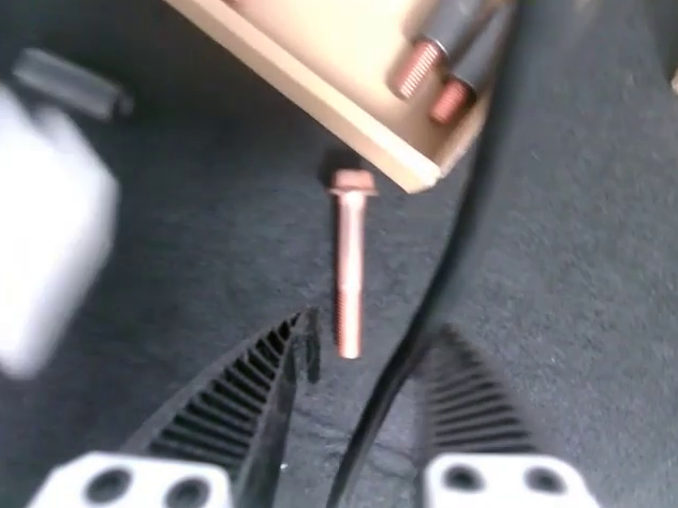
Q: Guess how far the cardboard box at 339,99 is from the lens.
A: Its depth is about 0.172 m.
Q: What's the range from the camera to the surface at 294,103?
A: About 0.201 m.
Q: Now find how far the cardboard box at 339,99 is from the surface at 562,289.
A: About 0.124 m.
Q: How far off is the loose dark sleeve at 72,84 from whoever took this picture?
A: The depth is 0.196 m.
